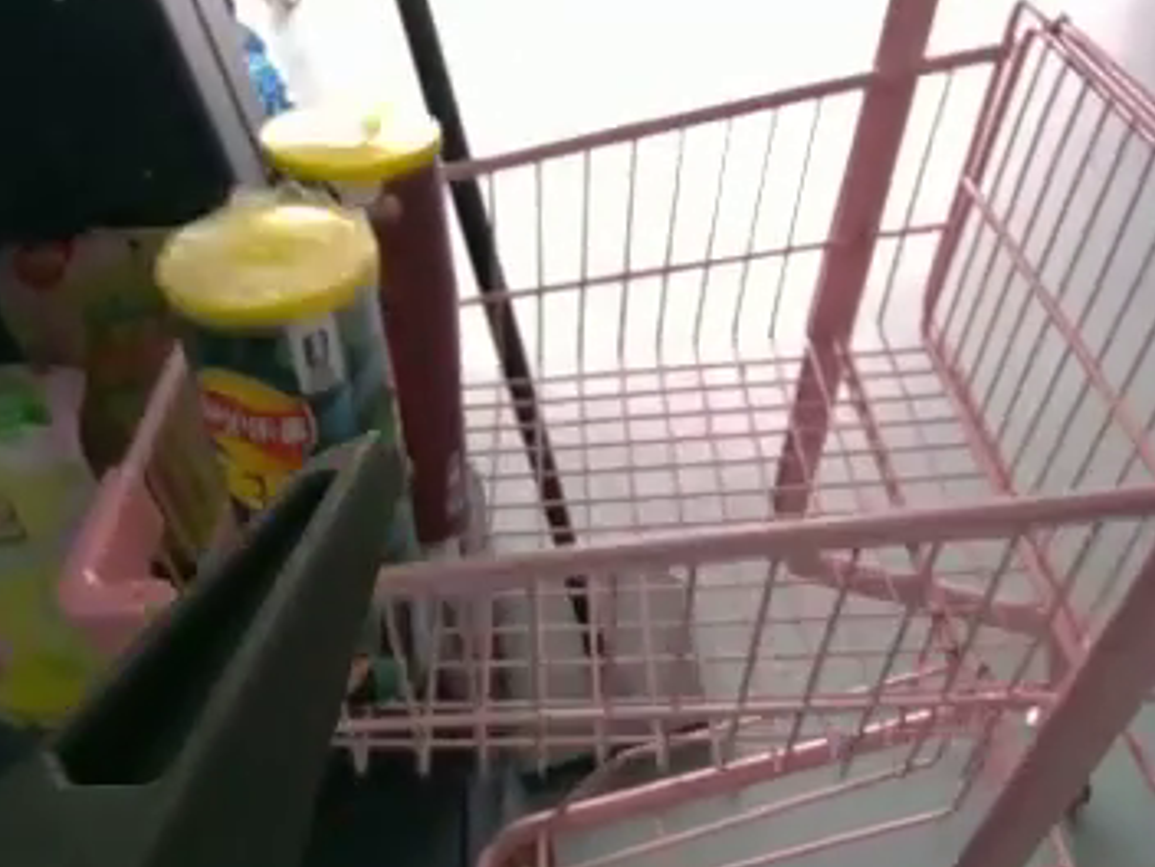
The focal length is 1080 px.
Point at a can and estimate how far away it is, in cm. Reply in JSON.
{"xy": [352, 152], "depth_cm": 41.7}
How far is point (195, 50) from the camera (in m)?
0.607
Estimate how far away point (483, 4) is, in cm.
289.5
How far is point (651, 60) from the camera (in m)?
2.582
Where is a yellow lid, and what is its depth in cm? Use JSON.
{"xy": [267, 264], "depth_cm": 34.3}
